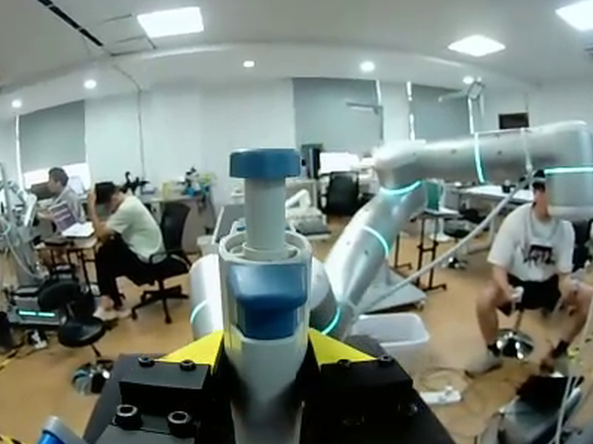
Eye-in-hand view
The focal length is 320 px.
The surface at <179, 97> — depth?
15.4 ft.

From this vantage point, how far off is the surface at <9, 317>?
5.9 ft.

What depth does the camera see the surface at <78, 24> at?
6.2 ft.

